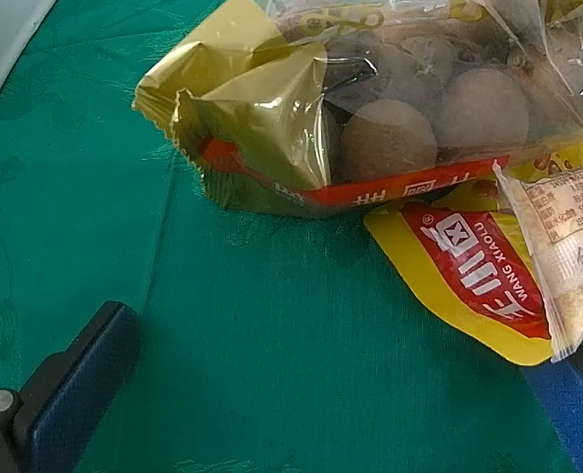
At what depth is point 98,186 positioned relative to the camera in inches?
6.06

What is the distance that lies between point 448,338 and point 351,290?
0.103 feet

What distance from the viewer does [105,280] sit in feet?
0.441

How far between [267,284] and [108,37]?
0.538 ft

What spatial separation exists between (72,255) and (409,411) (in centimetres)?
11.7

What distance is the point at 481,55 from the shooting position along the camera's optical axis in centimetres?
8.7

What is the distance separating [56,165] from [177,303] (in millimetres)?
84

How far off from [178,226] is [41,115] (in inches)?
3.94

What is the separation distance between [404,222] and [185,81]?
0.068 meters

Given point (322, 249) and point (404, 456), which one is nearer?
point (404, 456)

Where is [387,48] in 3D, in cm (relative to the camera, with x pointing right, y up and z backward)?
(2.1, 4.0, -8.7)

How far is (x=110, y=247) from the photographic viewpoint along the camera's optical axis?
140 mm

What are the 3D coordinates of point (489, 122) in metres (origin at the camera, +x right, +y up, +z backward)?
(0.045, 0.025, -0.090)

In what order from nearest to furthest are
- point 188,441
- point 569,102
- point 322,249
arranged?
point 569,102 < point 188,441 < point 322,249

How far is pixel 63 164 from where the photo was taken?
16.1 centimetres

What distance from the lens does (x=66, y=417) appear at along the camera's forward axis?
77 mm

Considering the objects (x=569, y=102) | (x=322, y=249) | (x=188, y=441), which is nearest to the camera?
(x=569, y=102)

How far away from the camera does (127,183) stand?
0.153 meters

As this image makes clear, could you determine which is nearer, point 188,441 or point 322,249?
point 188,441

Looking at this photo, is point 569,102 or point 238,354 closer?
point 569,102

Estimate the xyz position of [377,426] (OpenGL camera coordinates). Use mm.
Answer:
(21, -51, -108)

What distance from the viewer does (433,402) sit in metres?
0.109

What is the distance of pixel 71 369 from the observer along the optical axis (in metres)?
0.085
